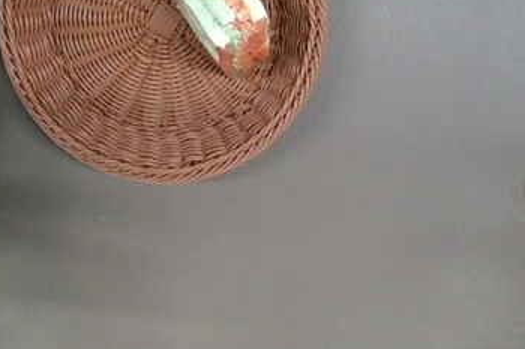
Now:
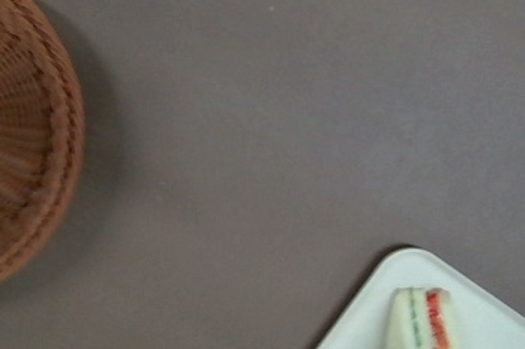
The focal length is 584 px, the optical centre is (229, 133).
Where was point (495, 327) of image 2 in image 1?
out of view
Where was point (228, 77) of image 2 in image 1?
out of view
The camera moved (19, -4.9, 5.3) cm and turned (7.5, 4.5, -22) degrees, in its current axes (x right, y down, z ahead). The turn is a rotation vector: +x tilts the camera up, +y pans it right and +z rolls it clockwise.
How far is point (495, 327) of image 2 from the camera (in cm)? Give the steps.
Same point in image 1: out of view, so can't triangulate
Depth by eye: about 53.8 cm
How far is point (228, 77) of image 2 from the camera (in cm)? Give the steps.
Same point in image 1: out of view, so can't triangulate
Depth by eye: about 51.6 cm
